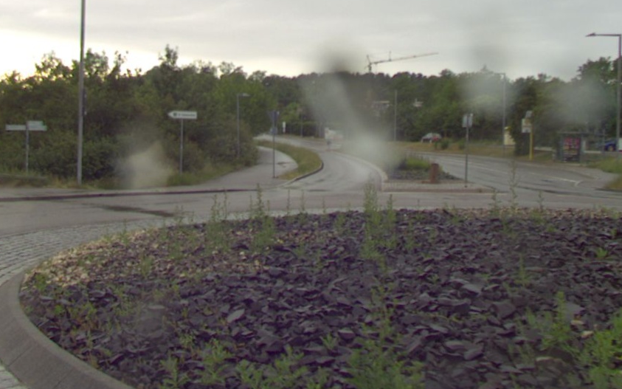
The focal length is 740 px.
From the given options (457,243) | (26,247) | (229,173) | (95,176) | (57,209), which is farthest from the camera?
(229,173)

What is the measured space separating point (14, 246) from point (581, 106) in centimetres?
7406

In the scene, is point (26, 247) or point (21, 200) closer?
point (26, 247)

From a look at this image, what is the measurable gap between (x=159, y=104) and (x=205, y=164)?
7714mm

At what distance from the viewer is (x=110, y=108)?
3424 centimetres

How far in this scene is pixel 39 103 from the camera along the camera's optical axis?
36.6 metres

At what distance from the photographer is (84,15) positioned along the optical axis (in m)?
24.9

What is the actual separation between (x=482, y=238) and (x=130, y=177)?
2535 centimetres

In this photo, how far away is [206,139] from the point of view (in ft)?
140

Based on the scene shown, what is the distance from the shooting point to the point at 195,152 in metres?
36.0

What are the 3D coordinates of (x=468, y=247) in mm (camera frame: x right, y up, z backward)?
(1651, -534, -8292)

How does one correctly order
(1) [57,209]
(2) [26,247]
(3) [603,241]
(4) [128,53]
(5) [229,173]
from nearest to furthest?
(3) [603,241] < (2) [26,247] < (1) [57,209] < (4) [128,53] < (5) [229,173]

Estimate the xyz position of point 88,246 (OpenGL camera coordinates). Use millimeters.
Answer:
(-3557, -804, -11497)

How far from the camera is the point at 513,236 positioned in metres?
8.90

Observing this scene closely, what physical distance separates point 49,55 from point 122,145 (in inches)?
341

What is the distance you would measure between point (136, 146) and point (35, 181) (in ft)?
31.5

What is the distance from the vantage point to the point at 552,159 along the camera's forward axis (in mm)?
67068

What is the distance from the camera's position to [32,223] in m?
14.5

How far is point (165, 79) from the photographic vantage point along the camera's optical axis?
49.2 metres

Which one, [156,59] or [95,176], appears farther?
[156,59]

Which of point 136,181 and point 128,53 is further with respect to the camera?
point 128,53

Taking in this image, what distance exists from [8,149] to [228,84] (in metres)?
39.3

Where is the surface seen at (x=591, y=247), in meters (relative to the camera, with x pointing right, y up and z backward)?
(2.78, -0.49, -7.94)
